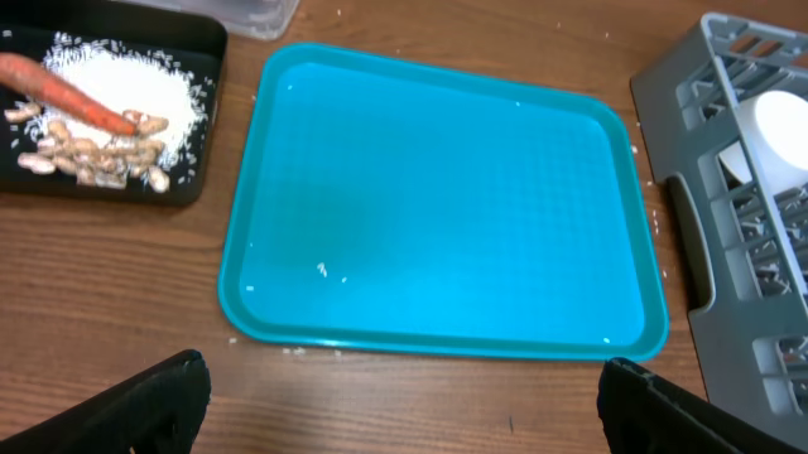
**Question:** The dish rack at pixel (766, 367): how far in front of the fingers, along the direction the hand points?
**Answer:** 19.1 cm

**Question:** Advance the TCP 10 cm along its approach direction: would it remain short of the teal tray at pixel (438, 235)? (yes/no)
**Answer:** yes

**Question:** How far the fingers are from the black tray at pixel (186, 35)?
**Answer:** 42.0 cm

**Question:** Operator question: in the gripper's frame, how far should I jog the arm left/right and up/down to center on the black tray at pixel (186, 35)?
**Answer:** 20.9 cm to the left; 6.7 cm up

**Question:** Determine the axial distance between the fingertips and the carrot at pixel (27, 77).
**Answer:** 27.7 cm

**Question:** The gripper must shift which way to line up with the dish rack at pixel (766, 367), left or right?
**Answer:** right

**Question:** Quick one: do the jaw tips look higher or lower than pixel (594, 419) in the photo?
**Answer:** higher

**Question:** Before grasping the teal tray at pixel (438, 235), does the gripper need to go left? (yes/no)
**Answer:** no

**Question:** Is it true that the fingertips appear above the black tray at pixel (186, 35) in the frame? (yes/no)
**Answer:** no

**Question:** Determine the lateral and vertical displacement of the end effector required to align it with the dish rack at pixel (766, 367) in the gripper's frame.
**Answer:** 31.1 cm to the right; 18.9 cm down

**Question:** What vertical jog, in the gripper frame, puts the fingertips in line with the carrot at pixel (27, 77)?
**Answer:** 3.7 cm up

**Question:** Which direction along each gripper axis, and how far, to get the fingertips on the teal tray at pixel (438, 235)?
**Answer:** 3.1 cm to the right; 10.5 cm down; 27.6 cm forward

